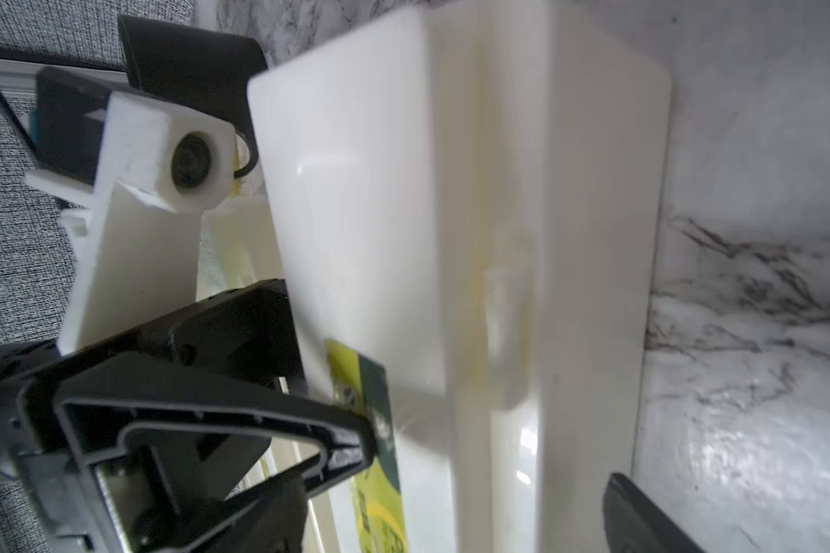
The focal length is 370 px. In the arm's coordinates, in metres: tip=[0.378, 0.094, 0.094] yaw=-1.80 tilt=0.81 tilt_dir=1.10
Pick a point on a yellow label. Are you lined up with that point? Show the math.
Yellow label: at (380, 517)
Going straight down, the gripper lands at: (459, 500)
Error right in the picture ≈ -0.032 m
Error up in the picture ≈ -0.025 m
Picture right, in the arm's axes = (cos(yaw), sin(yaw)) = (cos(-1.80), sin(-1.80)) = (-0.227, -0.974)
Picture up, in the arm's axes = (-sin(yaw), cos(yaw)) = (0.974, -0.227)
Move = error right × picture right + error up × picture up = -0.032 × (-0.227, -0.974) + (-0.025) × (0.974, -0.227) = (-0.017, 0.037) m
New position = tip + move = (0.378, 0.094) + (-0.017, 0.037) = (0.361, 0.131) m
Length of the move = √((-0.017)² + 0.037²) = 0.041 m
Lined up (within 0.02 m)? 0.041 ≥ 0.02, so no
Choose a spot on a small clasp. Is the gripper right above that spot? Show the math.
Small clasp: at (505, 335)
Going straight down, the gripper lands at: (459, 500)
Error right in the picture ≈ 0.007 m
Error up in the picture ≈ 0.044 m
Picture right, in the arm's axes = (cos(yaw), sin(yaw)) = (cos(-1.80), sin(-1.80)) = (-0.227, -0.974)
Picture up, in the arm's axes = (-sin(yaw), cos(yaw)) = (0.974, -0.227)
Move = error right × picture right + error up × picture up = 0.007 × (-0.227, -0.974) + 0.044 × (0.974, -0.227) = (0.041, -0.017) m
New position = tip + move = (0.378, 0.094) + (0.041, -0.017) = (0.419, 0.077) m
Length of the move = √(0.041² + (-0.017)²) = 0.044 m
Lined up (within 0.02 m)? 0.044 ≥ 0.02, so no
